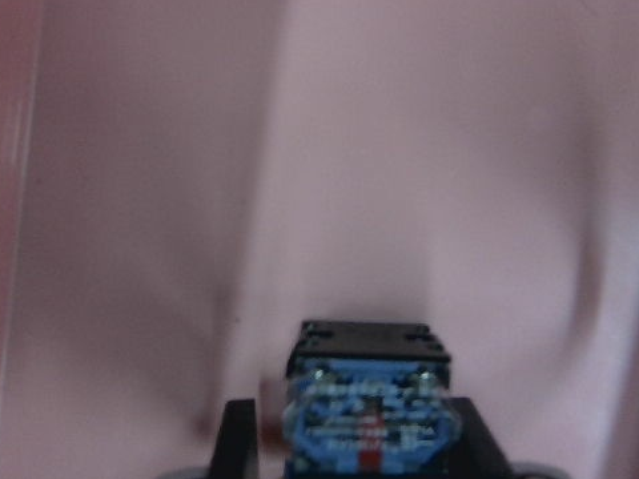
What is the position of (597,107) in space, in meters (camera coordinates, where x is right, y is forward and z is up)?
(0.067, 0.149, 0.032)

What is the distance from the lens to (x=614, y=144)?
15.1 cm

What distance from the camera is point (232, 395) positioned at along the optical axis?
0.159m

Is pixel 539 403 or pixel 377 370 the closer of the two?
pixel 377 370

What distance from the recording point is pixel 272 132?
149 mm

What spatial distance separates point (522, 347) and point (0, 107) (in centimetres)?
14.1

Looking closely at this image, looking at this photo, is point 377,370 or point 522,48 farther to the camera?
point 522,48

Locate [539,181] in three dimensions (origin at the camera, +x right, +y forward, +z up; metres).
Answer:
(0.054, 0.152, 0.014)

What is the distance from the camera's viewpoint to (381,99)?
149 millimetres

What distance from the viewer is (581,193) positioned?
15.2cm

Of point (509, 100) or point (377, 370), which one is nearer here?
point (377, 370)

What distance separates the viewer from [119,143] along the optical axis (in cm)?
14.9

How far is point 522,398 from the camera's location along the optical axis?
0.526 feet

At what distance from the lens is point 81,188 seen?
0.150 m

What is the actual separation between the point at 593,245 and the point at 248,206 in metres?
0.085

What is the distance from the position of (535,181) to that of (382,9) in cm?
5.6

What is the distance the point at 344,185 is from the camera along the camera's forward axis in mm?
152

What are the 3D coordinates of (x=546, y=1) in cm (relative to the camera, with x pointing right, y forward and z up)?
(5.4, 14.5, 5.6)

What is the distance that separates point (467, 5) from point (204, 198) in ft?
0.257

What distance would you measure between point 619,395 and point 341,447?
8.0 cm

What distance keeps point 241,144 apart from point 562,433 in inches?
4.31
